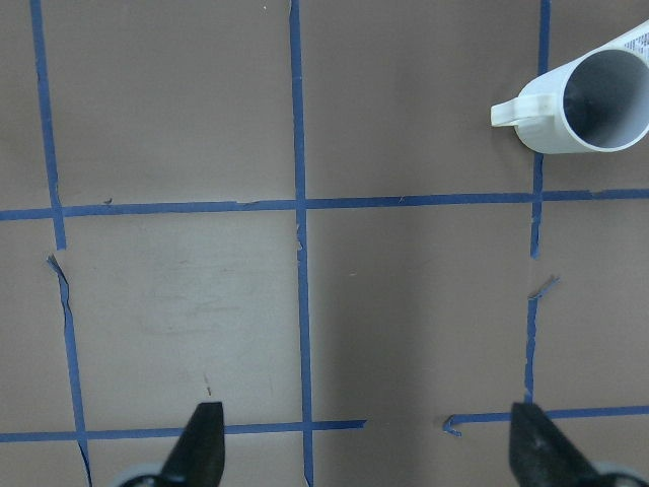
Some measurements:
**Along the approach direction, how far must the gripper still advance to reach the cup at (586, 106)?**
31.2 cm

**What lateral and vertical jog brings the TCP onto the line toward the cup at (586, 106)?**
Right 24.0 cm, up 16.1 cm

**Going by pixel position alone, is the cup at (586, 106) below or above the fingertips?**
Above

